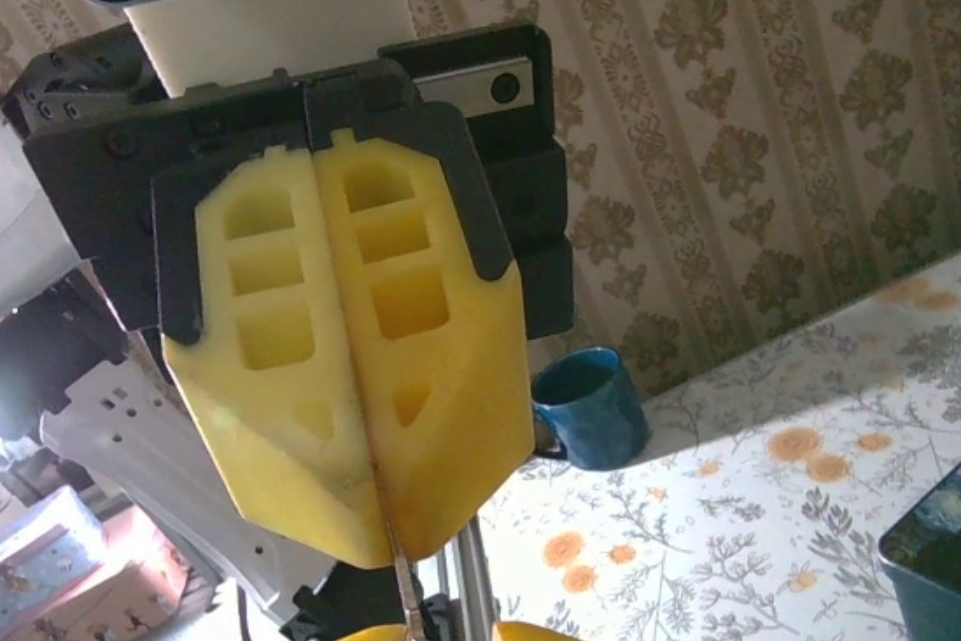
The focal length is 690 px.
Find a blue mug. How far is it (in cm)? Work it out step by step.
Position in the image: (587, 414)
Opposite edges: (584, 349), (594, 470)
Size in pixels = √((594 − 584)² + (470 − 349)²) = 121 px
Actual size ≈ 11.3 cm
Depth = focal length × actual size ÷ size in pixels = 690 × 11.3 ÷ 121 = 64.4 cm
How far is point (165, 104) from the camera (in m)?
0.13
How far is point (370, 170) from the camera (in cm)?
10.9
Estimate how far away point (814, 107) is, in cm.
64.9
